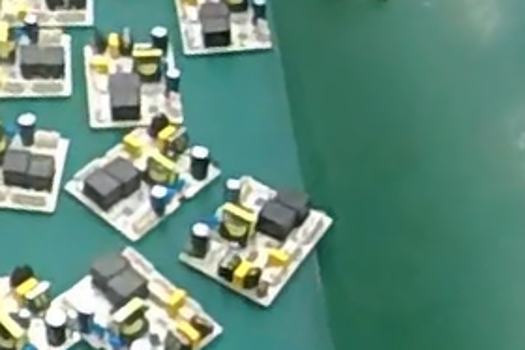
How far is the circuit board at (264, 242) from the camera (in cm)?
69.6
